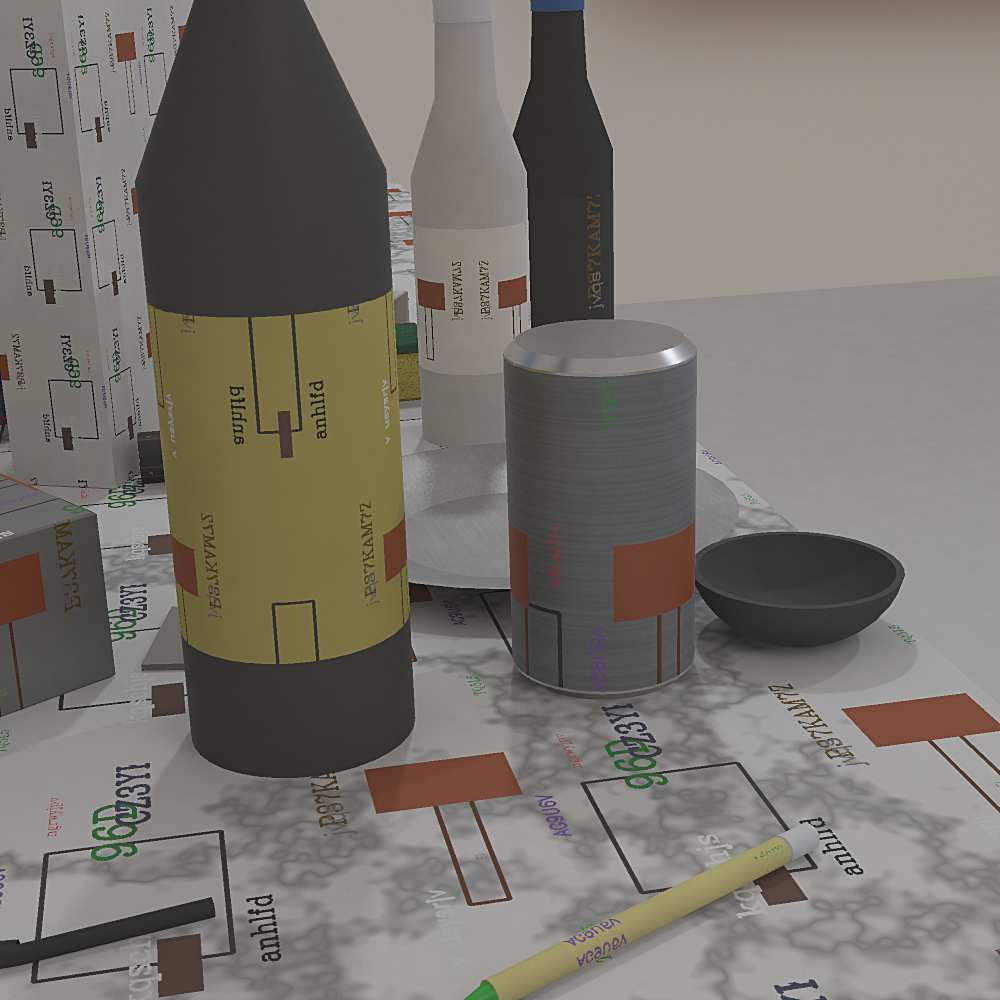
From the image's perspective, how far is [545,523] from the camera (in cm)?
55.0

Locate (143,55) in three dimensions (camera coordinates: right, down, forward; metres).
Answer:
(-0.178, -0.222, 0.813)

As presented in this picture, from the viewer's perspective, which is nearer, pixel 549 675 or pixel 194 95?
pixel 194 95

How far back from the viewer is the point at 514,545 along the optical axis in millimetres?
568

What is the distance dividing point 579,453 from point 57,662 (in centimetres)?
20.2

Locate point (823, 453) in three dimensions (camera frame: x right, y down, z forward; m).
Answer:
(0.762, -0.110, 3.839)

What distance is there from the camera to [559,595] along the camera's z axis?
0.56 m

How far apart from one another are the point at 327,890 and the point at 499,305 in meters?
0.43

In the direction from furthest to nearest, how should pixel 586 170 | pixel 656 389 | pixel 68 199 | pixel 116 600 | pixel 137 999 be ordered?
pixel 586 170
pixel 68 199
pixel 116 600
pixel 656 389
pixel 137 999

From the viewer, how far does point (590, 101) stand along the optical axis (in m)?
0.91

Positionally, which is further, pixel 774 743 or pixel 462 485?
pixel 462 485

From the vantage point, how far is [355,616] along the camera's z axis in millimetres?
511

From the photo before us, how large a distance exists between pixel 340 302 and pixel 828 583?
25.4 cm

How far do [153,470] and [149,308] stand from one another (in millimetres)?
317

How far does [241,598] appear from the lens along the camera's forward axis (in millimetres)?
502

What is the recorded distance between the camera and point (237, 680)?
51.3 centimetres

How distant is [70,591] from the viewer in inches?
22.72
